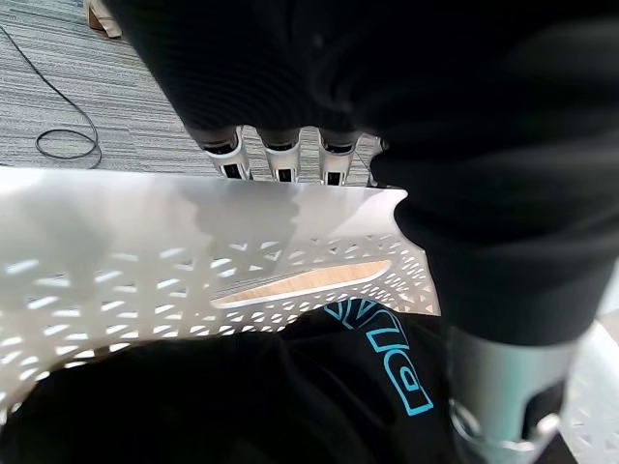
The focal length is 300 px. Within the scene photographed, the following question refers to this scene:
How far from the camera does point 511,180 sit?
4.8cm

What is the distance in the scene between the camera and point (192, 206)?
0.313 feet

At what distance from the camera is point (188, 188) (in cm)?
9.1

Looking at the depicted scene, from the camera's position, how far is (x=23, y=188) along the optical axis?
7.6 cm

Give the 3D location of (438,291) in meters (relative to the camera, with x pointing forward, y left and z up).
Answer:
(0.074, -0.030, -0.010)

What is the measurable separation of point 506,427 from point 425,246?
56 mm

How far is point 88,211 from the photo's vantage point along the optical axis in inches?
3.53

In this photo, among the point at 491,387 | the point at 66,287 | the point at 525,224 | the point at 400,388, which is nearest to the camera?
the point at 525,224

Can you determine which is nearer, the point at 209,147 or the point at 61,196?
the point at 61,196

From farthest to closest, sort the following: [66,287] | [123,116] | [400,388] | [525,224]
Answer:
1. [123,116]
2. [400,388]
3. [66,287]
4. [525,224]

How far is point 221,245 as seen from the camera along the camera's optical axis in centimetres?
11.3

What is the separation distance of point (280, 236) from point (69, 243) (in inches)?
2.70

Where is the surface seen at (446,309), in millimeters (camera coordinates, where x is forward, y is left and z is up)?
(74, -32, -15)

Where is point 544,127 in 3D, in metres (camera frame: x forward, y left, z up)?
(0.043, -0.032, 0.017)

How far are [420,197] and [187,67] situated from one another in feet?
0.179

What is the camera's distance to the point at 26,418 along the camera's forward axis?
0.402ft

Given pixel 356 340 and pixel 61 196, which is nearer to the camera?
pixel 61 196

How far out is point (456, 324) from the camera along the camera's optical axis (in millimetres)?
74

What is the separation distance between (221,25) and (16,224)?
0.077 metres

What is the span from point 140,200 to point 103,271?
3.9cm

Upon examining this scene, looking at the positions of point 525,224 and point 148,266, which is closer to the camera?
point 525,224

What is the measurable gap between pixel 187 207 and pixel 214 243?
2.0 centimetres

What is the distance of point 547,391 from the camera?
0.073 meters
